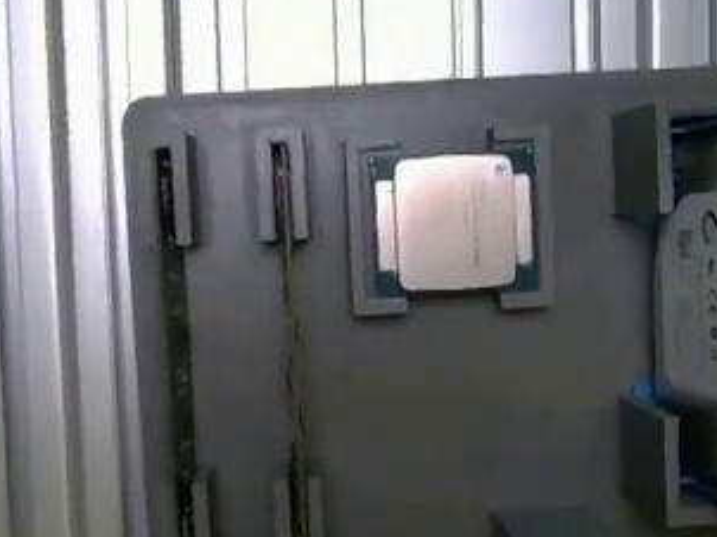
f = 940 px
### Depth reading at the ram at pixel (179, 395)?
304mm

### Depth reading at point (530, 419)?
317mm

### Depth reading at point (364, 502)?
314mm

